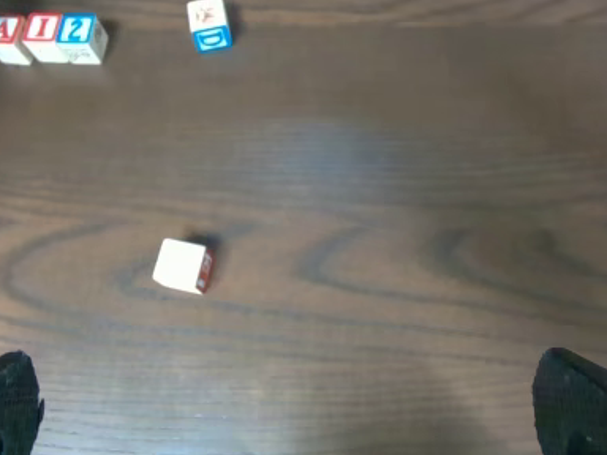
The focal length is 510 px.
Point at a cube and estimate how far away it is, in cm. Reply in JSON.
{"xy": [182, 270], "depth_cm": 35.2}
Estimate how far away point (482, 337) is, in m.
0.349
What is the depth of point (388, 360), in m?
0.349
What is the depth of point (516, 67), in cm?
41.5
